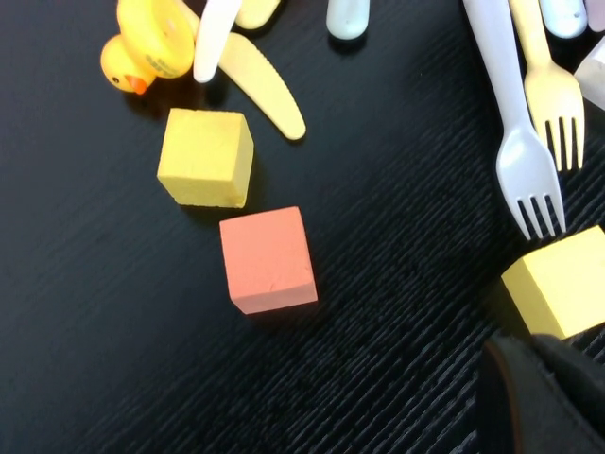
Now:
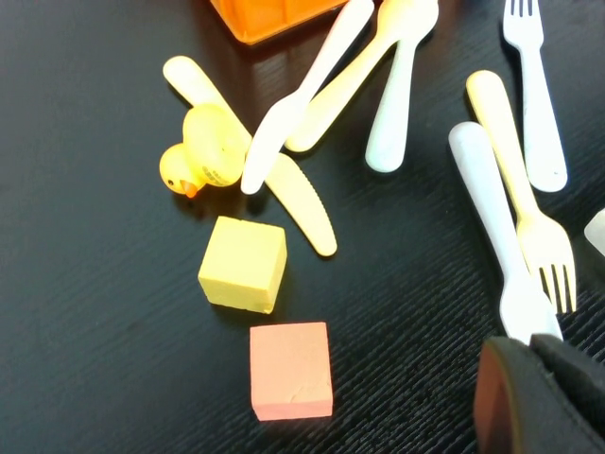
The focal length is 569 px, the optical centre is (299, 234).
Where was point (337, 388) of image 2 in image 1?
[320, 273]
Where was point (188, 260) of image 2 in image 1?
[150, 163]
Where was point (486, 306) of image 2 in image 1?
[469, 170]
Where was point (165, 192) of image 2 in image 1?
[116, 93]
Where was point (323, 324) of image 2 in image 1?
[296, 209]
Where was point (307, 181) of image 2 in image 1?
[266, 60]
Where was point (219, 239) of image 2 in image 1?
[174, 133]
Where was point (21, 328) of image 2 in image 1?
out of view
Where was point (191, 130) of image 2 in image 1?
[127, 16]
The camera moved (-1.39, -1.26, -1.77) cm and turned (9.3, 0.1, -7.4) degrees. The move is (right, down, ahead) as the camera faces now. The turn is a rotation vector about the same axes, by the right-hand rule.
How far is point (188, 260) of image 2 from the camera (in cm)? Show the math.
In image 1: (150, 163)
Lens distortion: small
Corrected for the turn = (150, 163) rotated by (-9.3, -0.1, 7.4) degrees = (155, 237)
Parallax in x = 155 − 188 = -33 px
Pixels from centre = 155 − 299 = -144 px
Depth = (focal length × move right − pixels from centre × move ahead) ÷ parallax = (569 × (-1.39) − (-144) × (-1.77)) ÷ (-33) = (-790.91 − 254.88) ÷ (-33) = -1045.79 ÷ (-33) = 31.7 cm
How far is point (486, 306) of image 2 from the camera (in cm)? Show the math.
In image 1: (469, 170)
Lens distortion: small
Corrected for the turn = (469, 170) rotated by (-9.3, -0.1, 7.4) degrees = (468, 285)
Parallax in y = 285 − 306 = -21 px
Pixels from centre = 285 − 234 = 51 px
Depth = (focal length × move down − pixels from centre × move ahead) ÷ parallax = (569 × (-1.26) − 51 × (-1.77)) ÷ (-21) = (-716.94 − (-90.27)) ÷ (-21) = -626.67 ÷ (-21) = 29.8 cm
